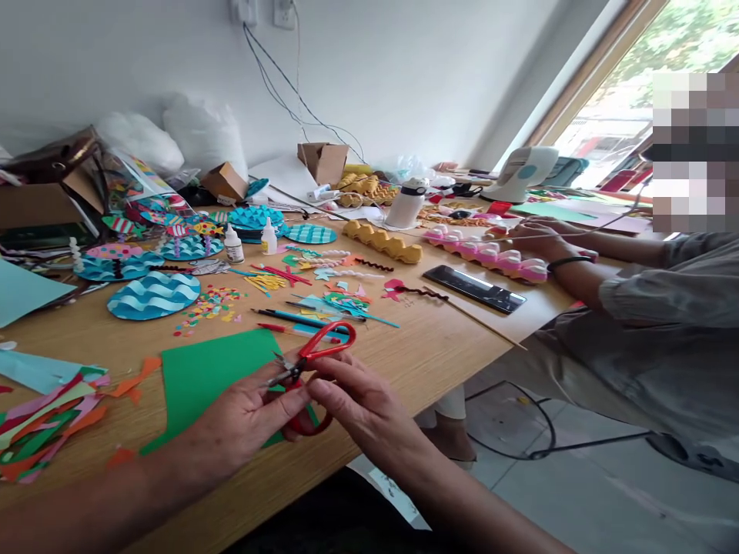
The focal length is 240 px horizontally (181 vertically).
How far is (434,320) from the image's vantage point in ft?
1.47

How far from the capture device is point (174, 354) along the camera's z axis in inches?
10.03

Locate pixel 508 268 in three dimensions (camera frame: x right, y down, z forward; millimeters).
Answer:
(283, -25, 632)

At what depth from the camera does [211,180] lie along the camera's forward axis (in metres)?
0.70

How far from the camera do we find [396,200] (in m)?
0.77

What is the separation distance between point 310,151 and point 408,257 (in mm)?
802

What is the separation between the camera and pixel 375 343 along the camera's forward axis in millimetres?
364

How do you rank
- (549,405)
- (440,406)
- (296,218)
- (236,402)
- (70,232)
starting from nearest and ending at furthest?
(236,402) < (70,232) < (296,218) < (440,406) < (549,405)

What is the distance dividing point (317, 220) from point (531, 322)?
1.968 ft

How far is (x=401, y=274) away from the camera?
21.68 inches

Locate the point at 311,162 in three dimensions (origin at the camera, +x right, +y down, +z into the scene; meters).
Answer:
(-0.243, -0.645, 0.995)

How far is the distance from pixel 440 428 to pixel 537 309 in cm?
63.9

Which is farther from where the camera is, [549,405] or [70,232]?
[549,405]

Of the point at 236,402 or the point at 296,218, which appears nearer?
the point at 236,402

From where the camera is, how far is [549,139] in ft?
7.45

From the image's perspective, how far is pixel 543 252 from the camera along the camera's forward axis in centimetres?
73.6

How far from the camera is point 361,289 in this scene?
1.551 ft

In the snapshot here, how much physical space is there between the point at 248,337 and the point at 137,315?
181mm

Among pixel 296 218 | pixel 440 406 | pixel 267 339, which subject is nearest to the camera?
pixel 267 339

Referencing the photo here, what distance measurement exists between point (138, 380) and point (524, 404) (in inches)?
53.91

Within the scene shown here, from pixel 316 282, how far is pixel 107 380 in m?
0.35

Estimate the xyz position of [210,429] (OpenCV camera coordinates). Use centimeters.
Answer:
(-9.7, 12.7, 12.9)

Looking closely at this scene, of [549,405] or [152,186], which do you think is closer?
[152,186]
